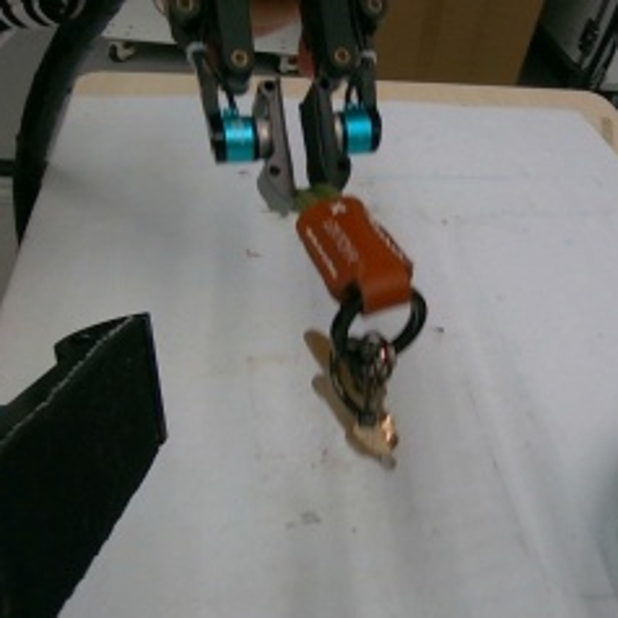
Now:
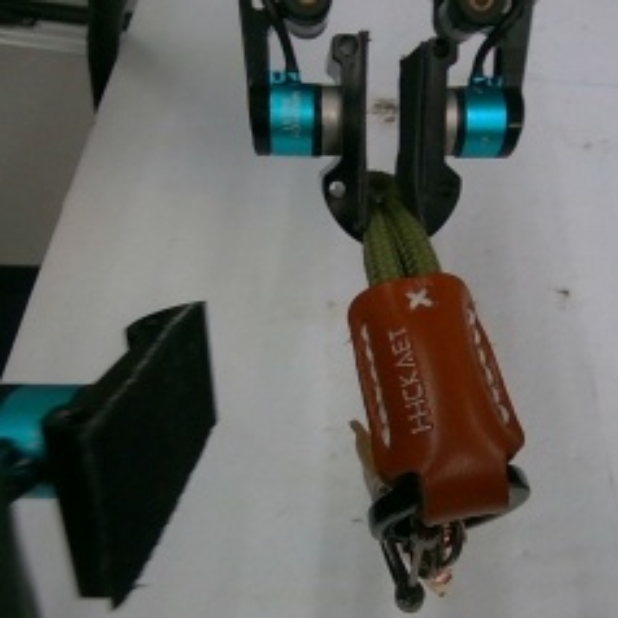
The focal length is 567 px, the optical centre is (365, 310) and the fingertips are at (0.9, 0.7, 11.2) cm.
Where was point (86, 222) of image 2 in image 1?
[29, 314]
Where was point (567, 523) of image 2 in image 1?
[464, 502]
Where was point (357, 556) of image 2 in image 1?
[291, 556]
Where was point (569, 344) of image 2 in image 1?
[449, 367]
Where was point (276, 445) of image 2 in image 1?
[215, 475]
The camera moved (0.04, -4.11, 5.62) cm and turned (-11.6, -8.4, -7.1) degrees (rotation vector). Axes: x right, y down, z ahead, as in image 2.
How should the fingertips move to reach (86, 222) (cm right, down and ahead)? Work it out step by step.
Same point in image 1: (29, 314)
Lens distortion: small
Without the rotation = (29, 314) rotated by (11.6, 8.4, 7.1) degrees = (135, 167)
Parallax in y = 167 − 222 = -55 px
Pixels from centre = 167 − 310 = -143 px
Depth = (focal length × move down − pixels from centre × move ahead) ÷ parallax = (567 × (-4.11) − (-143) × 5.62) ÷ (-55) = (-2330.37 − (-803.66)) ÷ (-55) = -1526.71 ÷ (-55) = 27.8 cm
Right of the camera = (x − centre x) × depth ÷ focal length = (86 − 365) × 27.8 ÷ 567 = -13.7 cm
Down from the camera = (y − centre y) × depth ÷ focal length = (222 − 310) × 27.8 ÷ 567 = -4.3 cm
Offset = (right, down, depth) − fingertips = (-13.7, -4.3, 27.8) − (0.9, 0.7, 11.2) = (-14.6, -5.0, 16.6) cm
Would closing now pinch that exact spot? no
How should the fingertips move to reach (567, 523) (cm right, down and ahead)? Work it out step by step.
Same point in image 1: (464, 502)
Lens distortion: small
Without the rotation = (464, 502) rotated by (11.6, 8.4, 7.1) degrees = (528, 400)
Parallax in y = 400 − 523 = -123 px
Pixels from centre = 400 − 310 = 90 px
Depth = (focal length × move down − pixels from centre × move ahead) ÷ parallax = (567 × (-4.11) − 90 × 5.62) ÷ (-123) = (-2330.37 − 505.8) ÷ (-123) = -2836.17 ÷ (-123) = 23.1 cm
Right of the camera = (x − centre x) × depth ÷ focal length = (567 − 365) × 23.1 ÷ 567 = 8.2 cm
Down from the camera = (y − centre y) × depth ÷ focal length = (523 − 310) × 23.1 ÷ 567 = 8.7 cm
Offset = (right, down, depth) − fingertips = (8.2, 8.7, 23.1) − (0.9, 0.7, 11.2) = (7.3, 8.0, 11.9) cm
Would closing now pinch that exact spot? no
